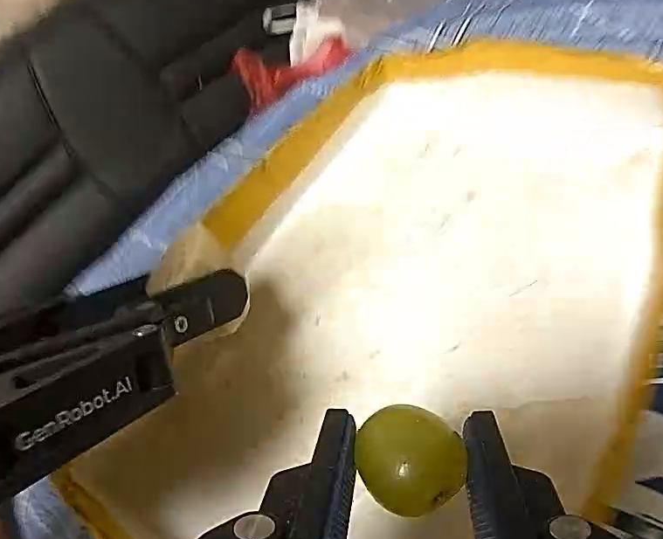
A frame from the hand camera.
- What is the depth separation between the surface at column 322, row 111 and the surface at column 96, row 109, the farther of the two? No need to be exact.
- about 56 centimetres
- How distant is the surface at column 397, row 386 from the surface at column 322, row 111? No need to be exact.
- about 16 centimetres
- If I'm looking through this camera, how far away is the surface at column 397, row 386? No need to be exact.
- about 20 centimetres
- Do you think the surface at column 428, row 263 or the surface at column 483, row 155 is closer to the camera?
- the surface at column 428, row 263
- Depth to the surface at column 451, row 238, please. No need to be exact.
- about 24 centimetres
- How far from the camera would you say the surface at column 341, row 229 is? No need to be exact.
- about 27 centimetres
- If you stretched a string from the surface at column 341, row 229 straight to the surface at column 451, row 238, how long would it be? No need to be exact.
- about 6 centimetres
